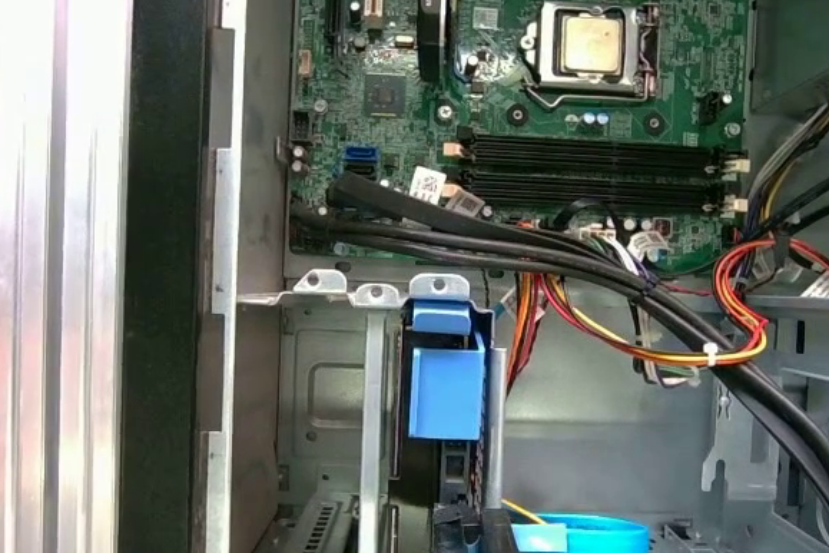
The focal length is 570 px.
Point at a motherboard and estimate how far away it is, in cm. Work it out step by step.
Pixel: (500, 88)
Endpoints: (293, 101), (743, 112)
Size in the image = sqrt((743 - 293)**2 + (112 - 101)**2) = 450 px
Physical size ~ 24.5 cm
Distance = focal length * physical size / size in the image = 570 * 24.5 / 450 = 31.0 cm
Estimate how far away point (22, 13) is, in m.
0.310
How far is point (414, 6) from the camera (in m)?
0.300
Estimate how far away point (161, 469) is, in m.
0.145
